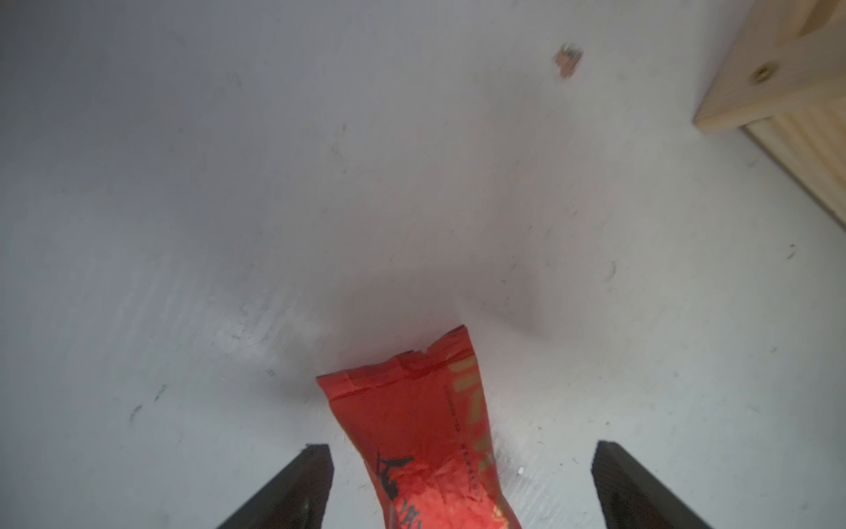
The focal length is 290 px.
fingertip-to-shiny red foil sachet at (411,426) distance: 0.7 inches.
